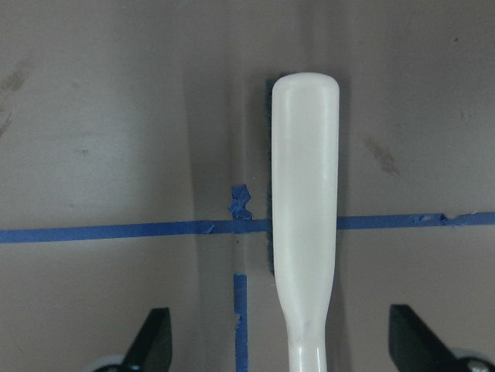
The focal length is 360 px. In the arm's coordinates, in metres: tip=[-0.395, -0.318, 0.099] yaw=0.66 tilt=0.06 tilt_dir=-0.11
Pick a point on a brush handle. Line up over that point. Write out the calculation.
Brush handle: at (305, 104)
Where the gripper would land: (260, 241)
Offset right in the picture ≈ 0.022 m
Offset up in the picture ≈ 0.095 m
Picture right, in the arm's axes = (cos(yaw), sin(yaw)) = (cos(0.66), sin(0.66)) = (0.790, 0.613)
Picture up, in the arm's axes = (-sin(yaw), cos(yaw)) = (-0.613, 0.790)
Move = offset right × picture right + offset up × picture up = 0.022 × (0.790, 0.613) + 0.095 × (-0.613, 0.790) = (-0.041, 0.089) m
Target = tip + move = (-0.395, -0.318) + (-0.041, 0.089) = (-0.436, -0.229) m
Distance to move = √((-0.041)² + 0.089²) = 0.098 m
Lined up before moving (within 0.02 m)? 0.098 ≥ 0.02, so no
